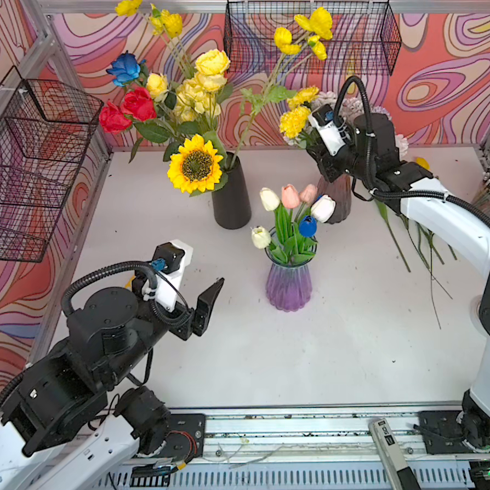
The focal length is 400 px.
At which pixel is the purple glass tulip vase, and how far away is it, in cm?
(288, 290), 96.5 cm
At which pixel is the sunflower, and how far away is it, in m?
(194, 169), 0.667 m
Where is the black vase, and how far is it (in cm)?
(229, 211), 103.2 cm
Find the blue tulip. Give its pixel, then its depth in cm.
(309, 224), 67.8 cm
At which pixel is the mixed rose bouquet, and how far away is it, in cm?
(151, 110), 69.5 cm
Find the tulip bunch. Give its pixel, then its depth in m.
(296, 214), 0.779 m
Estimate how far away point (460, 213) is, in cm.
56.6
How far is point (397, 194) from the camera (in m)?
0.63
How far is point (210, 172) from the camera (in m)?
0.67
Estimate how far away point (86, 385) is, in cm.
45.9
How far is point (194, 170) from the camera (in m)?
0.67
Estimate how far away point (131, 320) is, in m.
0.45
